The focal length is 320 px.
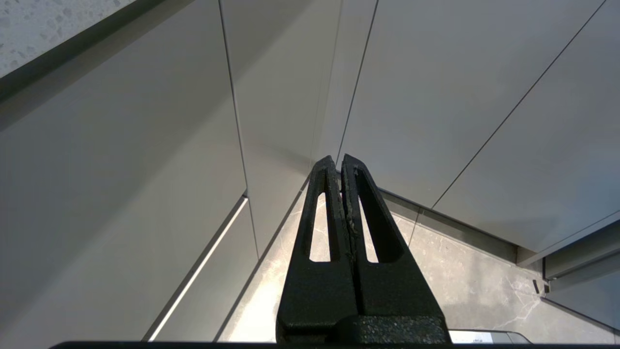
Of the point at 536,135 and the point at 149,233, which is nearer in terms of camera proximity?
the point at 149,233

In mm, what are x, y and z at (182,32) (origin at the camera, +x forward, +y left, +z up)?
(250, 101, 116)

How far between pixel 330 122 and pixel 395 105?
0.174 m

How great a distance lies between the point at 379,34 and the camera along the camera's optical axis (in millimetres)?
604

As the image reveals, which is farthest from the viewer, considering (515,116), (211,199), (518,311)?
(518,311)

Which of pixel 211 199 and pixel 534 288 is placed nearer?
pixel 211 199

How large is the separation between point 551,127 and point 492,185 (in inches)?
8.04

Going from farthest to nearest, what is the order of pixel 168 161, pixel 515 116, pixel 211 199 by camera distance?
pixel 515 116
pixel 211 199
pixel 168 161

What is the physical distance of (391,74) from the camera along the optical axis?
65.7 cm

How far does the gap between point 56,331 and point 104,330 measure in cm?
6.9

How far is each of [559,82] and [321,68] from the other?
413 mm

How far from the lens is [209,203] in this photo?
0.425m

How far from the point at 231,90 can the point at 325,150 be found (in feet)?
1.963

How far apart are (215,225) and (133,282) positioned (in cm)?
14.9

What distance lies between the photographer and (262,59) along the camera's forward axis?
38.7 centimetres

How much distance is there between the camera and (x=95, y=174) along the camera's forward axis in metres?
0.232

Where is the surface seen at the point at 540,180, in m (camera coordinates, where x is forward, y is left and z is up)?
(0.699, -0.517, -0.005)

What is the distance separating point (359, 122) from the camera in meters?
0.793

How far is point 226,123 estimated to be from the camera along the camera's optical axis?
1.235ft

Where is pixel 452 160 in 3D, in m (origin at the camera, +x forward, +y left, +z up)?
(0.762, -0.347, 0.044)

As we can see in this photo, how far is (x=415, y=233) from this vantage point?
0.981 m

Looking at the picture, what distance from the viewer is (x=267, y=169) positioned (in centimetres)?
57.1

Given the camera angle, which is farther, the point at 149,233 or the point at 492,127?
the point at 492,127
